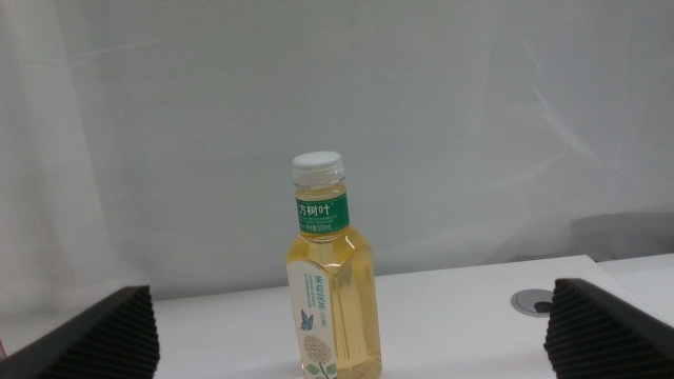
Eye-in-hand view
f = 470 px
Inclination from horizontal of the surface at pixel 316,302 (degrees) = 87
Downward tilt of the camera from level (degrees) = 15
